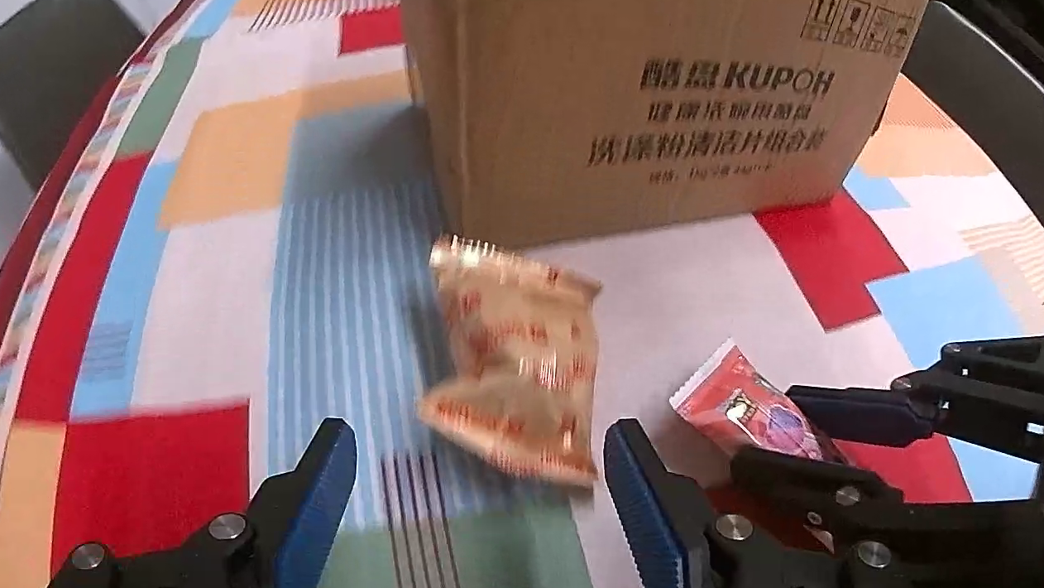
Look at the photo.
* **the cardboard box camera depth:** 16.3 cm
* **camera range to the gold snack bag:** 15.0 cm
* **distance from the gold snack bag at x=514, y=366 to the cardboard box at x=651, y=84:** 10.9 cm
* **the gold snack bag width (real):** 4.8 cm
